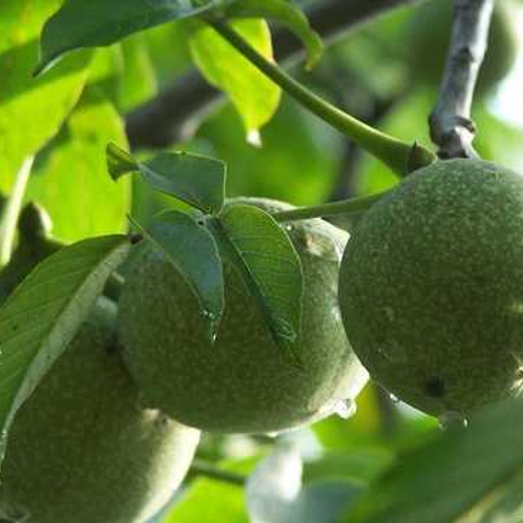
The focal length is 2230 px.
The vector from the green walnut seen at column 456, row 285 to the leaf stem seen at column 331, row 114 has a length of 5.9 centimetres.
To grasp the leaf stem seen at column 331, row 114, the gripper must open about 0.3 centimetres.
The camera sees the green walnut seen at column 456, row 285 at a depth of 40.5 centimetres.
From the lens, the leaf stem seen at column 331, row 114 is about 44.8 centimetres away.
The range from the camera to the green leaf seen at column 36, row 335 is 43.4 centimetres.
